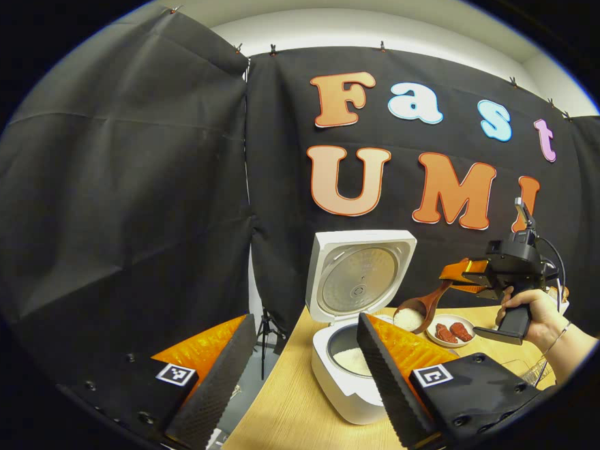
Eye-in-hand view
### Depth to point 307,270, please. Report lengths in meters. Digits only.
0.950

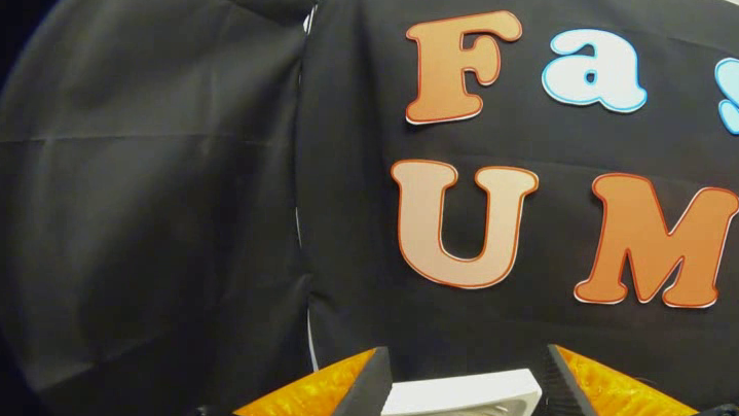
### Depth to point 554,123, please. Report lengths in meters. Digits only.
0.530

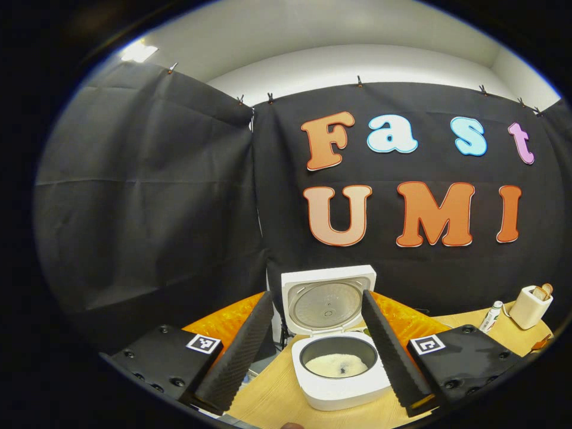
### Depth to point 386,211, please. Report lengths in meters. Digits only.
0.687

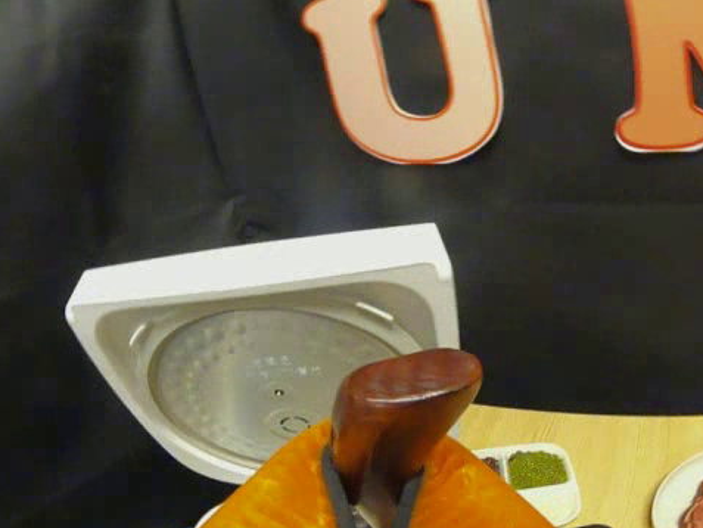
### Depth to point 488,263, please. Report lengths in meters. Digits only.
0.640

